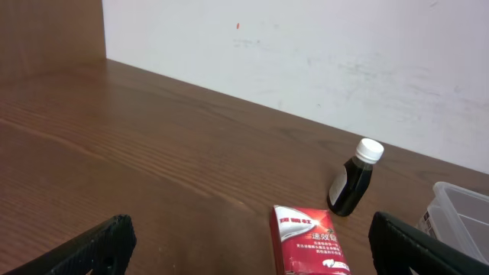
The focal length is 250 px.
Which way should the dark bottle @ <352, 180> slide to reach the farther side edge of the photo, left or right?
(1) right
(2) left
(2) left
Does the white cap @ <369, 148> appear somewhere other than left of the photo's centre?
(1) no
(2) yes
(2) yes
